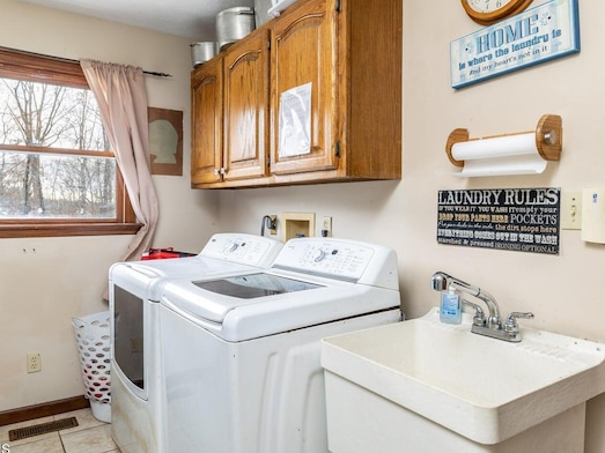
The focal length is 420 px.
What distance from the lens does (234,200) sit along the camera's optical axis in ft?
10.1

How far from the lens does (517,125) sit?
1.42 m

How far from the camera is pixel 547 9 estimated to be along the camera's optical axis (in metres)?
1.31

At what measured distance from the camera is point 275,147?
6.56 ft

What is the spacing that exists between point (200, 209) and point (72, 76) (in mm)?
1196

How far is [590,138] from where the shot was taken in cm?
126

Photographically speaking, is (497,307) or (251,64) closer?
(497,307)

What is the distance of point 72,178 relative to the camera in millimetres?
2614

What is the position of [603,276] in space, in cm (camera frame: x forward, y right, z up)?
(124, 84, -14)

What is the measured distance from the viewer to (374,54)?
170 cm

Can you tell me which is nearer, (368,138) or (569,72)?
(569,72)

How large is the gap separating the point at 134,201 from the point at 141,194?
0.23 ft

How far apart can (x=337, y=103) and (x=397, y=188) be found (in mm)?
460

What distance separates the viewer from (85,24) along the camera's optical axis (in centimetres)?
258

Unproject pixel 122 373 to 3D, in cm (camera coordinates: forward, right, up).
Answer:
(201, -88, -72)

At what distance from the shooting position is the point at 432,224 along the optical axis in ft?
5.59

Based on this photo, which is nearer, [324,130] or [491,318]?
[491,318]

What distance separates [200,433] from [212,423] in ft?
0.37

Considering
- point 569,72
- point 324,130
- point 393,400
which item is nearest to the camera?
point 393,400

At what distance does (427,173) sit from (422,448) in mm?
1038

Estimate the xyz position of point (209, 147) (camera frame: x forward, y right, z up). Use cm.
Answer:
(261, -58, 50)

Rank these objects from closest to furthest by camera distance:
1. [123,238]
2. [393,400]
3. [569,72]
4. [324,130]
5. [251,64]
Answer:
[393,400], [569,72], [324,130], [251,64], [123,238]

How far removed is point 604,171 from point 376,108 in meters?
0.80
